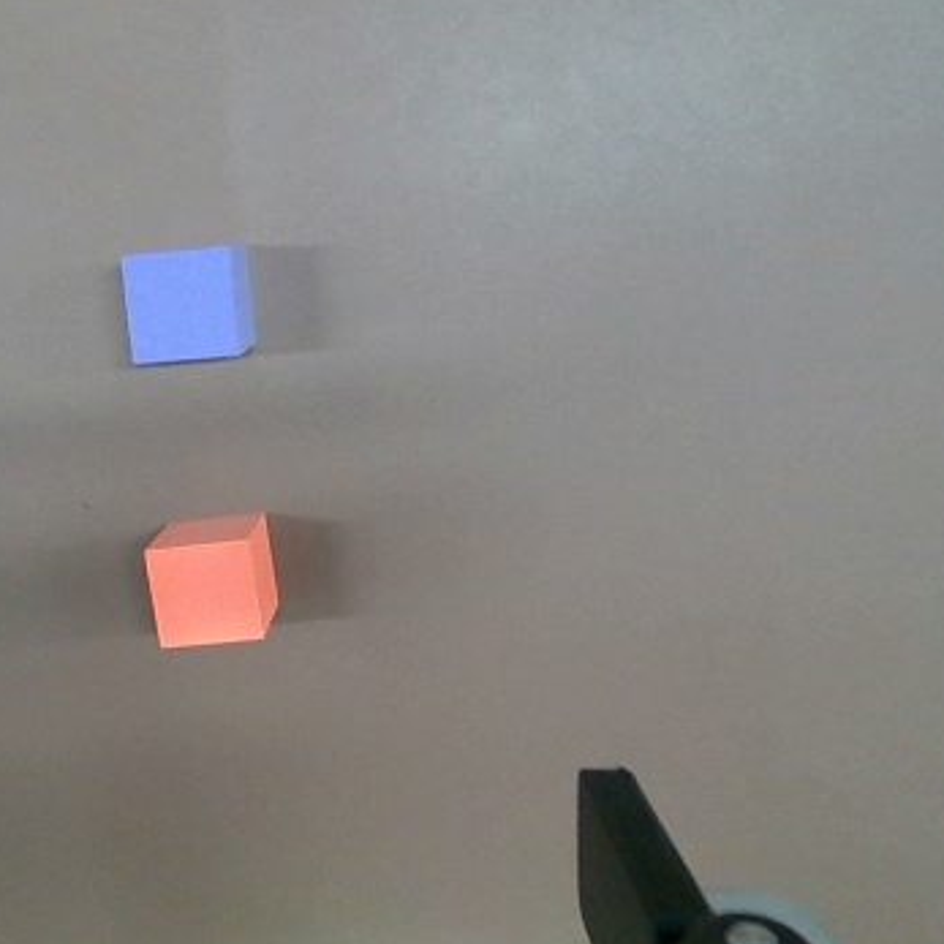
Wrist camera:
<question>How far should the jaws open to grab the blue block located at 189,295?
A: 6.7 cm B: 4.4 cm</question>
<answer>A</answer>
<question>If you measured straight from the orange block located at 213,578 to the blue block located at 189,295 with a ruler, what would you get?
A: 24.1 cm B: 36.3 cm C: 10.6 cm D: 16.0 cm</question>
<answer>D</answer>
